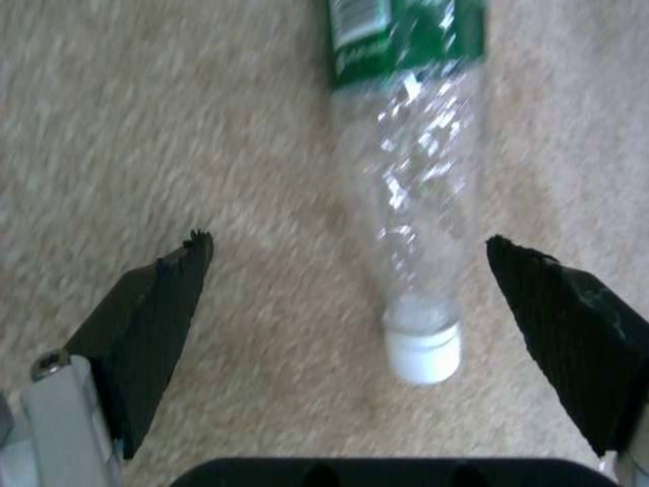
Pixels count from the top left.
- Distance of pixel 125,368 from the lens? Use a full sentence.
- Pixel 125,368 lies at roughly 7.0 centimetres from the camera.
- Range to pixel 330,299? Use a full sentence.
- Measured from the camera, pixel 330,299 is 15.0 centimetres away.
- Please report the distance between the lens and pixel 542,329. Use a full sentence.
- The depth of pixel 542,329 is 9.4 centimetres.
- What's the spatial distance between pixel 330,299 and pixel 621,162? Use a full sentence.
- The real-world distance between pixel 330,299 and pixel 621,162 is approximately 36.1 centimetres.
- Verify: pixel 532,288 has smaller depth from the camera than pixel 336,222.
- yes
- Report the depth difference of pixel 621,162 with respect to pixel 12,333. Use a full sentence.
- Behind pixel 12,333, at a greater camera distance, sits pixel 621,162, by 24.3 centimetres.
